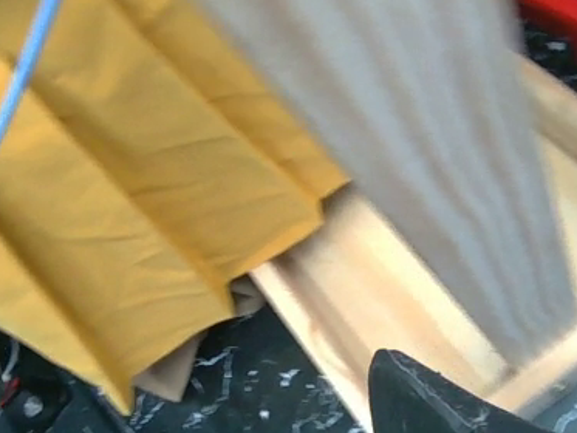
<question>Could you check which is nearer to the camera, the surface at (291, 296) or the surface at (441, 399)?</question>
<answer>The surface at (441, 399)</answer>
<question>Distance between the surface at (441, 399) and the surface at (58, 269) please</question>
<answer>30.4cm</answer>
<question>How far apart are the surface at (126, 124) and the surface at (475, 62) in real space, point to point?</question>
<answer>22.9cm</answer>
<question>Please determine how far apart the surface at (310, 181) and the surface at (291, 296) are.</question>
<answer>8.2cm</answer>
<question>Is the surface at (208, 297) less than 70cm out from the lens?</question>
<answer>Yes</answer>
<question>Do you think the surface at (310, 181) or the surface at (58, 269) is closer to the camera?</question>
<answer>The surface at (58, 269)</answer>
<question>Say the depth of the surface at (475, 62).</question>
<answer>15.1cm</answer>
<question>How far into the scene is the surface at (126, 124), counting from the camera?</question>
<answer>34.3cm</answer>
